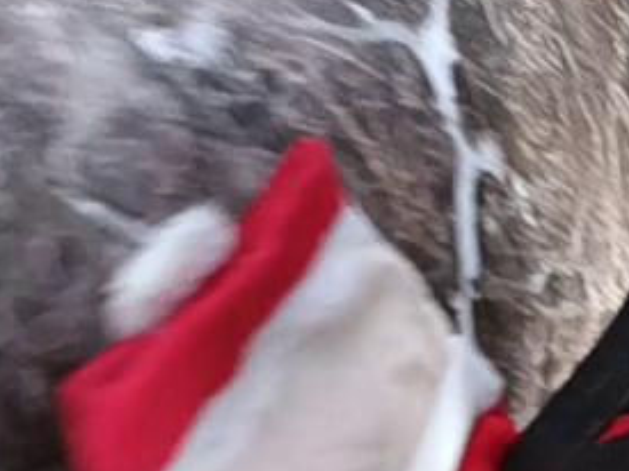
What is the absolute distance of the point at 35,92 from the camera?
103 millimetres

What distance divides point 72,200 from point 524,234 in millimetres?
113

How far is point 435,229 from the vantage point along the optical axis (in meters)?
0.156

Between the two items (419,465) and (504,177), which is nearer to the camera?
(419,465)

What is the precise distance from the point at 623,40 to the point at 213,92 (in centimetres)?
20.0

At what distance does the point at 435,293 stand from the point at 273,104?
0.158 feet

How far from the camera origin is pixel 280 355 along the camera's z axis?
110 millimetres

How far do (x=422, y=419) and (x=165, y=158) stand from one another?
0.056m

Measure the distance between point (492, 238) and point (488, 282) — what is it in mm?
11

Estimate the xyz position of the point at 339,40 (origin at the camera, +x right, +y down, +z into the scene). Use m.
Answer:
(0.005, -0.039, 0.152)

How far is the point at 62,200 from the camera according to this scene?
0.334 feet

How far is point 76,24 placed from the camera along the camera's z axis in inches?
4.36

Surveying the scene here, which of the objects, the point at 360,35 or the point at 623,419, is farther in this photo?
the point at 360,35

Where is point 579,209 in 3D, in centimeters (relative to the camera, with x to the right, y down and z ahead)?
(7.1, -0.8, 20.5)

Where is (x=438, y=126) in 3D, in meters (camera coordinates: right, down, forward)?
(0.026, -0.024, 0.167)

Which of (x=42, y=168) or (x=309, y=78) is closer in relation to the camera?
(x=42, y=168)

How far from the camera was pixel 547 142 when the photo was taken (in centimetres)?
20.1

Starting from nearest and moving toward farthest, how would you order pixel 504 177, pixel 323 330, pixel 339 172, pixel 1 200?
pixel 1 200
pixel 323 330
pixel 339 172
pixel 504 177

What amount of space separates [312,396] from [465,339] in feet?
0.173

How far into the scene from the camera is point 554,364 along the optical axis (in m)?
0.175

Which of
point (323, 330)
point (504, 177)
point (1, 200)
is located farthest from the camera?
point (504, 177)

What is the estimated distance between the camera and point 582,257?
0.654 ft

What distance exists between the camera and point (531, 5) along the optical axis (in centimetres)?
22.0
